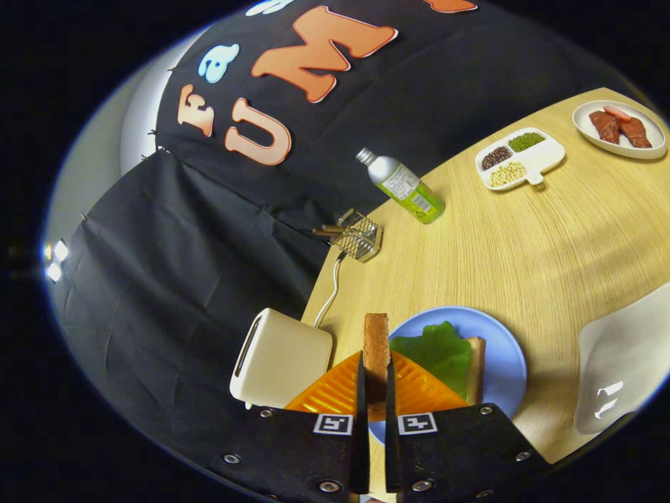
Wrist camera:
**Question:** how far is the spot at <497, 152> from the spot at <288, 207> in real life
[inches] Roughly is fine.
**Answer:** about 38 in

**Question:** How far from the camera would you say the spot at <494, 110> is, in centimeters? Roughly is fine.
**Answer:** about 35 cm

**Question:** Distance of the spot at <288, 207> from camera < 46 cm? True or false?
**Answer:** false

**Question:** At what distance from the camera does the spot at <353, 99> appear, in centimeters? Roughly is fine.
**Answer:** about 50 cm

